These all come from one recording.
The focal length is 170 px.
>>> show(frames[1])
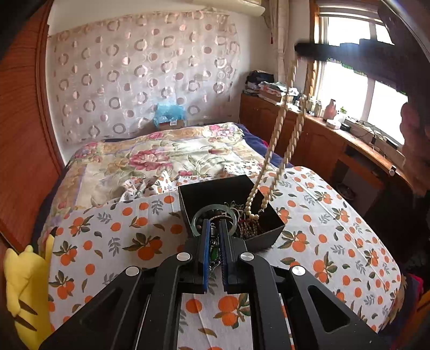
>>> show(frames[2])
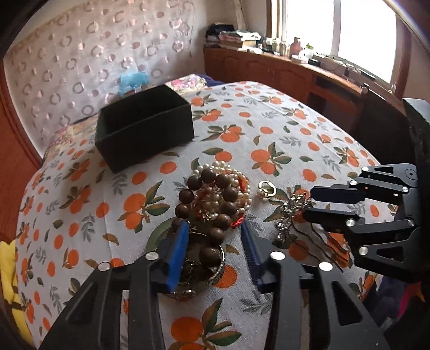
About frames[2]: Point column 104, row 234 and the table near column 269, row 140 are 24.7 cm apart.
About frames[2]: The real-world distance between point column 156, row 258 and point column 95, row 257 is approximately 12.0 cm.
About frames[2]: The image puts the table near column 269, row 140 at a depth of 22.9 cm.
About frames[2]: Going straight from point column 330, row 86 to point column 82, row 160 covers 136.4 cm.
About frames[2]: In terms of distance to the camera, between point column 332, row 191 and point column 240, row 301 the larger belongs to point column 332, row 191.
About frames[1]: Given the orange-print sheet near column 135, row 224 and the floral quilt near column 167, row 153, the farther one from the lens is the floral quilt.
